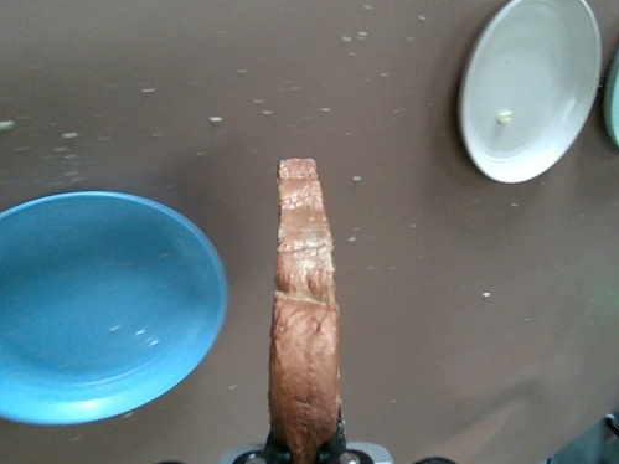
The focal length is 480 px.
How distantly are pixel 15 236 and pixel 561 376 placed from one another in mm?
846

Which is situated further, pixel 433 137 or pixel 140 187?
pixel 433 137

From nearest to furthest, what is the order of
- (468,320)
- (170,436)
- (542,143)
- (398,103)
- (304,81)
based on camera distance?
(304,81)
(398,103)
(170,436)
(542,143)
(468,320)

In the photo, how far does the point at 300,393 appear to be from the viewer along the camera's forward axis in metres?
0.124

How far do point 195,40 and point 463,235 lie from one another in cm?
36.4

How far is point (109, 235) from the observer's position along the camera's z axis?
36.7 cm

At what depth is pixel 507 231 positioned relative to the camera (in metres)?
0.594

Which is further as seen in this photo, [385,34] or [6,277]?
[385,34]

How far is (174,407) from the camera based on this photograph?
1.528 feet

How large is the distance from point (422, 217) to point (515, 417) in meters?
0.495

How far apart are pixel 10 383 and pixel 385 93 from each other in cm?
38.6

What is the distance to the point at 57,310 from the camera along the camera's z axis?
14.76 inches

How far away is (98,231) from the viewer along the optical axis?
362mm

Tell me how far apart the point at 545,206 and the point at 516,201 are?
0.061m

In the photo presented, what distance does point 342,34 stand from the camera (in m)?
0.397

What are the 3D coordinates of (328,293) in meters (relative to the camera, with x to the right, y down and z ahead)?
(0.006, 0.018, 0.143)

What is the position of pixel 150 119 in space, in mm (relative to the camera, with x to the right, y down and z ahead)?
(-115, -81, 357)

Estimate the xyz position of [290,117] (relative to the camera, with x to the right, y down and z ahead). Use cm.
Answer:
(-1.5, -9.6, 40.5)

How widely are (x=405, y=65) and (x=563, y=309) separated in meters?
0.513

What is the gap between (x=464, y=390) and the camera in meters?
0.688

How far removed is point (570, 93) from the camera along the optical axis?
1.740ft

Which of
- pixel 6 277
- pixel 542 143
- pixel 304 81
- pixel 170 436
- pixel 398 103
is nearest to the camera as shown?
pixel 6 277

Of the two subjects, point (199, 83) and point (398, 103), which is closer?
point (199, 83)
